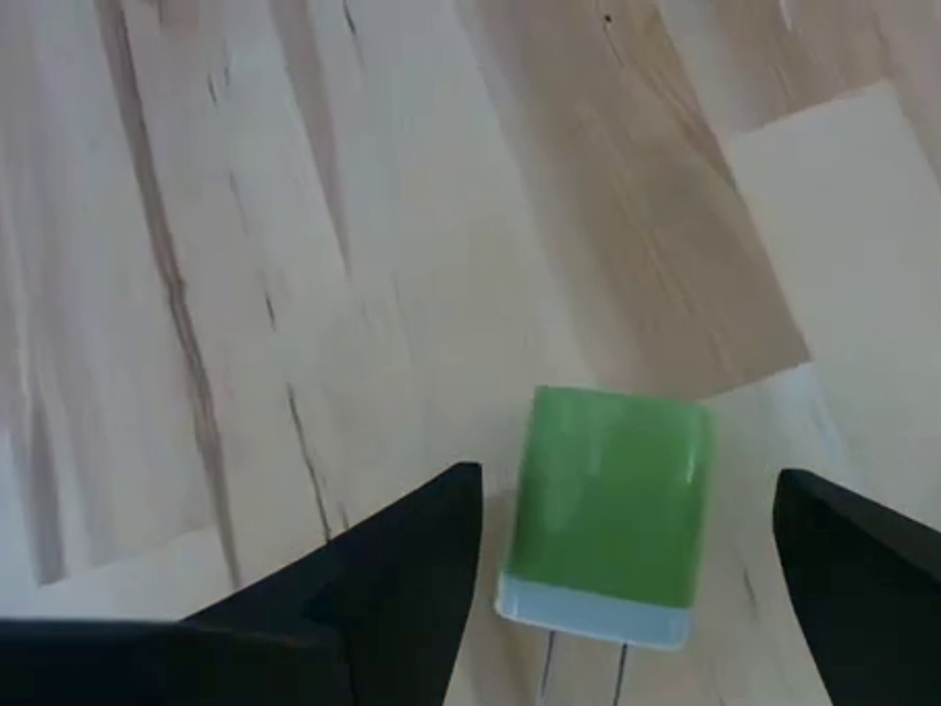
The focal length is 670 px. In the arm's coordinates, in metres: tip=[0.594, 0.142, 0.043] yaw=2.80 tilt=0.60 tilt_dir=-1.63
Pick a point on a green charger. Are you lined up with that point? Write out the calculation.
Green charger: pixel (607, 516)
Spot straight below the gripper: (632, 497)
Error right in the image: about -0.003 m
Error up in the image: about -0.002 m
Image right, in the arm's axes = (cos(yaw), sin(yaw)) = (cos(2.80), sin(2.80)) = (-0.942, 0.335)
Image up, in the arm's axes = (-sin(yaw), cos(yaw)) = (-0.335, -0.942)
Move = error right * image right + error up * image up = -0.003 * (-0.942, 0.335) + (-0.002) * (-0.335, -0.942) = (0.003, 0.001) m
Target = tip + move = (0.594, 0.142) + (0.003, 0.001) = (0.597, 0.143) m
Distance to move = sqrt(0.003^2 + 0.001^2) = 0.003 m
Lined up (within 0.02 m)? 0.003 < 0.02, so yes
